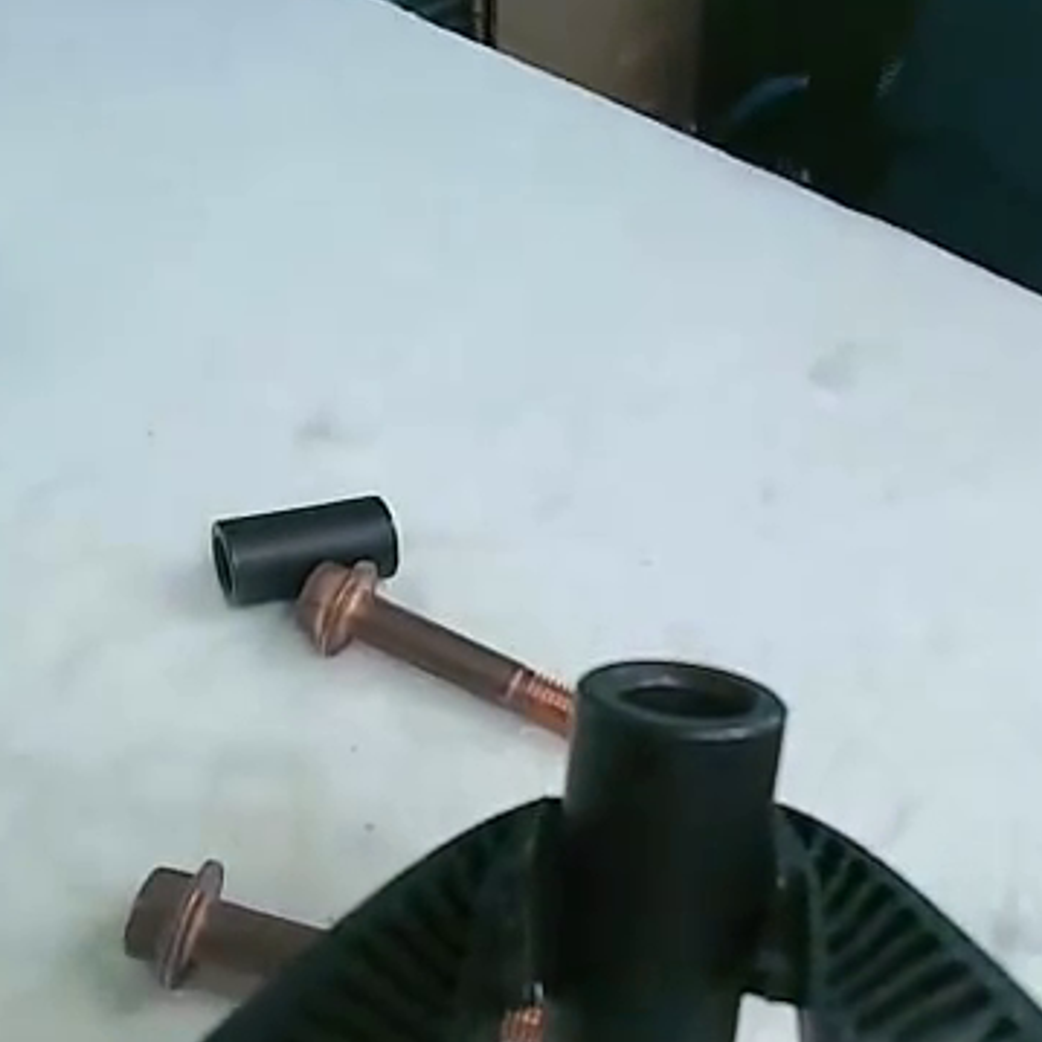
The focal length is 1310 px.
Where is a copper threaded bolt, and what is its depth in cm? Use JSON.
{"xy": [341, 608], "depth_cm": 25.6}
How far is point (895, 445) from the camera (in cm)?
35.5
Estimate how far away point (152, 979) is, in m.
0.211
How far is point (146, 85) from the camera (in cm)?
42.4
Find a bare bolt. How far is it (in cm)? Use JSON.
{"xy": [187, 933], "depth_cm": 20.3}
